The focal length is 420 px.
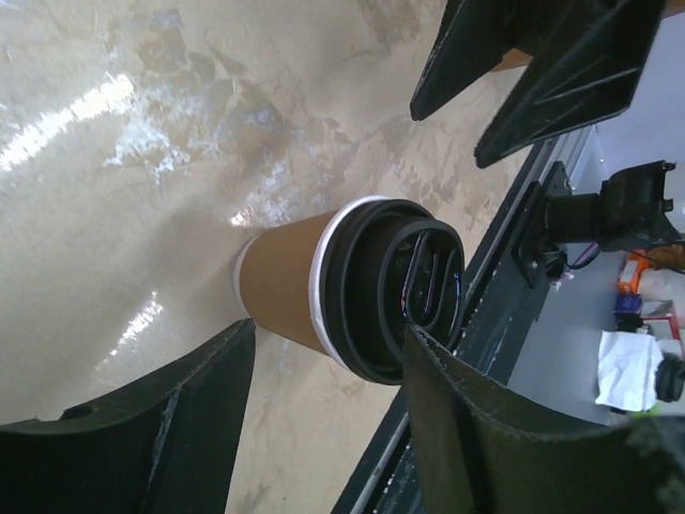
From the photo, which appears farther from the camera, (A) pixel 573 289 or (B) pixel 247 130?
(A) pixel 573 289

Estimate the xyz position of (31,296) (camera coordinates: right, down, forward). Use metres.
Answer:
(-0.139, 0.016, 0.180)

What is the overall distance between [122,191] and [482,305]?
0.366 meters

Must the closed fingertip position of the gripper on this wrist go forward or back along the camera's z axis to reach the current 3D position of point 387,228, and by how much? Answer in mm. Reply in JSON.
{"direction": "forward", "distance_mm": 34}

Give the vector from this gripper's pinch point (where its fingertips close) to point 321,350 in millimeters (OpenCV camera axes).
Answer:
(-4, 17, 42)

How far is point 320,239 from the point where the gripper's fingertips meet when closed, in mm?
45

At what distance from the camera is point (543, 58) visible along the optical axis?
0.595ft

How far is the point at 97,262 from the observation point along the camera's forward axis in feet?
0.649

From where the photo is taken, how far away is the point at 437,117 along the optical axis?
39.7 cm

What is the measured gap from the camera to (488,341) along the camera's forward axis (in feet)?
1.505

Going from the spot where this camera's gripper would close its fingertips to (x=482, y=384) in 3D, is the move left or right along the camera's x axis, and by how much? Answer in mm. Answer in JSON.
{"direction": "right", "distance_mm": 37}

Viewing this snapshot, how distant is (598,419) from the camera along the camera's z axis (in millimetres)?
742

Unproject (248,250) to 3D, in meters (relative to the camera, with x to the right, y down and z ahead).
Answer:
(-0.059, -0.006, 0.243)

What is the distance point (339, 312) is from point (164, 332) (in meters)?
0.107

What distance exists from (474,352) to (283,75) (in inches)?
12.85

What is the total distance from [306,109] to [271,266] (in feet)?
0.436

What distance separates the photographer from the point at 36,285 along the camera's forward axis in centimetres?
18.1

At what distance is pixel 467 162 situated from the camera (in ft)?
1.434

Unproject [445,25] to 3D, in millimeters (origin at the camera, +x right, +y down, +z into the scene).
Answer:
(50, -122, 214)

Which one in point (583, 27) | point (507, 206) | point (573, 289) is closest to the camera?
point (583, 27)

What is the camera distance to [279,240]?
213mm

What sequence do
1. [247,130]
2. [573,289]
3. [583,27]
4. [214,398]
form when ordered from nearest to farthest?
[214,398] → [583,27] → [247,130] → [573,289]

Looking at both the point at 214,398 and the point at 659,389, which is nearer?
the point at 214,398

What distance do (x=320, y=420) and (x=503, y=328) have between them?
0.274 metres

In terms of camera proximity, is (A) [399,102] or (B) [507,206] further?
(B) [507,206]

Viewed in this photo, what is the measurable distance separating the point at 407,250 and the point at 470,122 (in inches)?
12.22

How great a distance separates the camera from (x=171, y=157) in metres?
0.222
